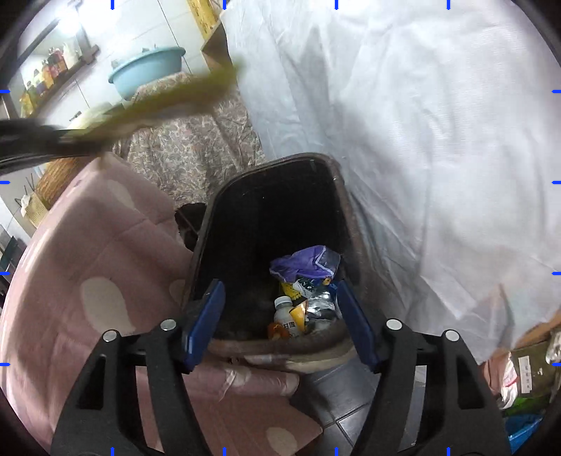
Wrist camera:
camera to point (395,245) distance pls around 0.197 m
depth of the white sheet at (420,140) around 0.119 m
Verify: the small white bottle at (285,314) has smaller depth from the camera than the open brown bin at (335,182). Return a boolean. false
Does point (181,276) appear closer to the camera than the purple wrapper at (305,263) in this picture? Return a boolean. true
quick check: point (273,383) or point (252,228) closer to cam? point (273,383)
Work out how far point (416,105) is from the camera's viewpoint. around 0.110 m
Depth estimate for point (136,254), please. around 0.220 m
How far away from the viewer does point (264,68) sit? around 0.330 m
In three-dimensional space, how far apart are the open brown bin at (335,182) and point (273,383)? around 0.355 m
